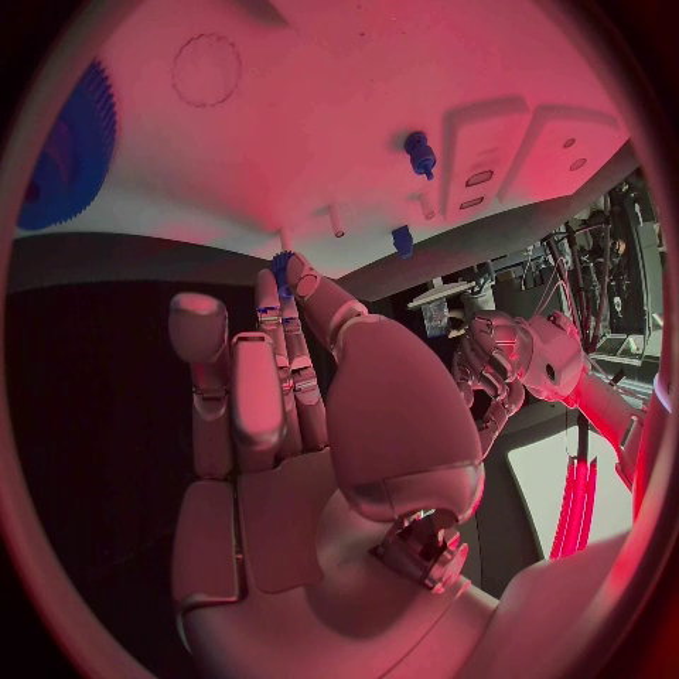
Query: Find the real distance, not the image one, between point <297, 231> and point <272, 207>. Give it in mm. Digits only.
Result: 38
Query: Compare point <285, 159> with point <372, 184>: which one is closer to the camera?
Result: point <285, 159>
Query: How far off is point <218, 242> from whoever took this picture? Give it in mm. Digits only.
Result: 121
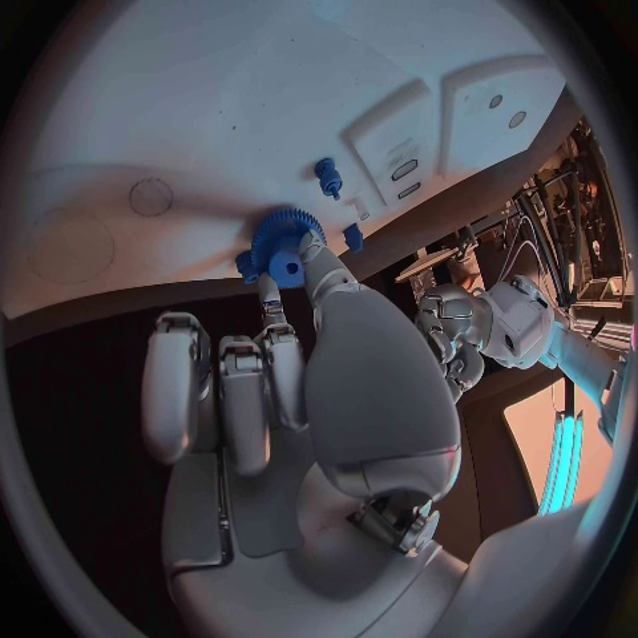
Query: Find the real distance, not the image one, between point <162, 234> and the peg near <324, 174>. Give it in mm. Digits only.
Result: 106
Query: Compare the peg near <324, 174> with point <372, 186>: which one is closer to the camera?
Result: peg near <324, 174>
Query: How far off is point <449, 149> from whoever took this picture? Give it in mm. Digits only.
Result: 94
